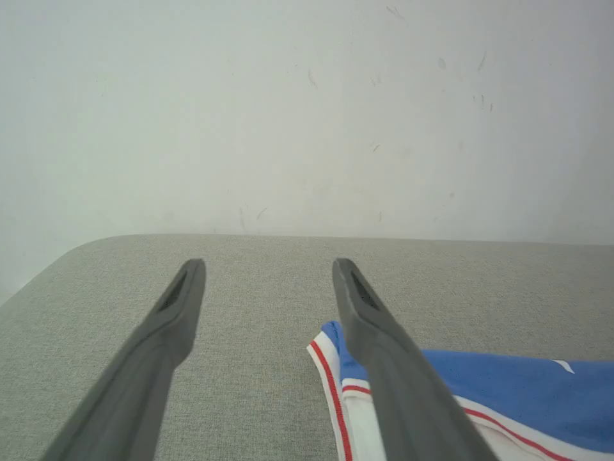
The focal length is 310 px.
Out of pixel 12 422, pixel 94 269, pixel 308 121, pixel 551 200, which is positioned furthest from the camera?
pixel 551 200

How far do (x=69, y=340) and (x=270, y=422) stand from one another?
0.677 ft

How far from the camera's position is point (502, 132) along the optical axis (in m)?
0.56

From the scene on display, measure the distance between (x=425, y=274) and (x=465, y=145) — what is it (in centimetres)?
29.6

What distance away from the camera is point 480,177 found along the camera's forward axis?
588 millimetres

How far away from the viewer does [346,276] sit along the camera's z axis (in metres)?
0.10

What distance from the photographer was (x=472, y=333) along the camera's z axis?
0.956 ft

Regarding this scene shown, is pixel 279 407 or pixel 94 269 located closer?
pixel 279 407

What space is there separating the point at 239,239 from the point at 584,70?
610 mm

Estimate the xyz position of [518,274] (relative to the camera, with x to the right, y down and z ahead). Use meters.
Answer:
(0.263, 0.055, 0.403)

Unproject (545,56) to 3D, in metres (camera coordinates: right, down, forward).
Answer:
(0.371, -0.271, 0.507)

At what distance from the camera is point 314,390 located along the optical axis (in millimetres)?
228

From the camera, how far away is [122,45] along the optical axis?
46.8 cm

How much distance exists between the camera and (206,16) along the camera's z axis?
1.514 ft

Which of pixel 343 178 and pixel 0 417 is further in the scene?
pixel 343 178

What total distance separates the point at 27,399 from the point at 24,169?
1.709ft

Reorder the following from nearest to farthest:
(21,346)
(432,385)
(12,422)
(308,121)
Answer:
(432,385) < (12,422) < (21,346) < (308,121)

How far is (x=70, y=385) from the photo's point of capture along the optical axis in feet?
0.72

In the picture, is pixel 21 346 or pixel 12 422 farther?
pixel 21 346

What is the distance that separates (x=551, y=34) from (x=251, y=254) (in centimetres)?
56.2

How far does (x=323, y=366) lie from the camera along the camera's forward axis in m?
0.24

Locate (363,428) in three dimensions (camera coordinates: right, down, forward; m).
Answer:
(0.037, 0.128, 0.199)

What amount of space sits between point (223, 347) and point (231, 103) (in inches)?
15.95
